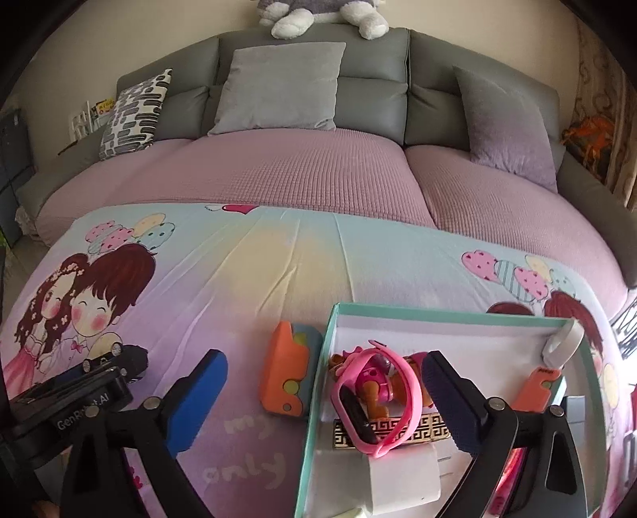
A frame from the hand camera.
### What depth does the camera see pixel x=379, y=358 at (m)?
0.152 m

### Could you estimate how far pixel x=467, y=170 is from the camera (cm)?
49.8 cm

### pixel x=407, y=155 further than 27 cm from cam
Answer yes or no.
Yes

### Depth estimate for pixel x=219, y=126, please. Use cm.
60.7 cm

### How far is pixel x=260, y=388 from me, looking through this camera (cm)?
15.1 cm

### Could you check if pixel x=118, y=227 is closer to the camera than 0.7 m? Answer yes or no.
Yes

